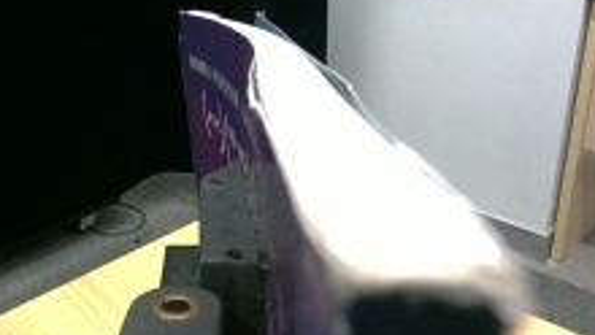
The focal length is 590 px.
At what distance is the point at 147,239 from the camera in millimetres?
1774

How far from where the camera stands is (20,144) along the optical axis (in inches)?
55.93

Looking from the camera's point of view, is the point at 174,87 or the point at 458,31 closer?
the point at 458,31

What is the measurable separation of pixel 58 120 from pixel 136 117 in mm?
247

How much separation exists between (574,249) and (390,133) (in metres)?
0.58

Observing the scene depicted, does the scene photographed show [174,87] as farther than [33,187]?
Yes

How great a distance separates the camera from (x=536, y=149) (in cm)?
154.7

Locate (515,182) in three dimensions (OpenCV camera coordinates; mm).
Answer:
(559, 40, 1618)

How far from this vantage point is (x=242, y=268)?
80 mm

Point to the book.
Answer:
(285,258)

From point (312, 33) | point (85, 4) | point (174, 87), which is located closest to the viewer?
point (85, 4)

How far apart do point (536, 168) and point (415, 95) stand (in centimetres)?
37.2

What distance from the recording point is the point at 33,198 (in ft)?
4.94

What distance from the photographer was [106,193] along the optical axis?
66.48 inches

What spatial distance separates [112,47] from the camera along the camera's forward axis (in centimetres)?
151.9

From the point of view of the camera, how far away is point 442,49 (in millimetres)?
1614

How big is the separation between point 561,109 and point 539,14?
0.23 meters

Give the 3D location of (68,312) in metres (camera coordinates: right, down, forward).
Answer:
(-0.205, 0.130, 0.503)
